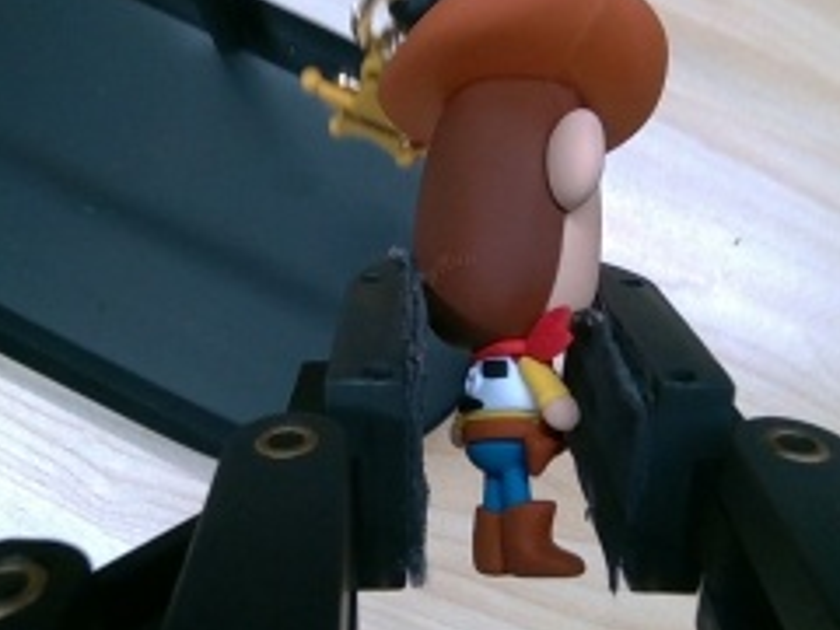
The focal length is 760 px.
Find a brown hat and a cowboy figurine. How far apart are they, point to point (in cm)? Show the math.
Brown hat: at (544, 22), depth: about 9.3 cm
Cowboy figurine: at (523, 78), depth: about 9.8 cm
Offset in the image plane: about 0.6 cm
Depth offset = 9.8 - 9.3 = 0.5 cm
Total distance = sqrt(offset in the image plane^2 + depth offset^2) = sqrt(0.6^2 + 0.5^2) = 0.8 cm
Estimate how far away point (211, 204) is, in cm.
29.4
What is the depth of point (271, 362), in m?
0.288
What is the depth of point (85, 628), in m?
0.061
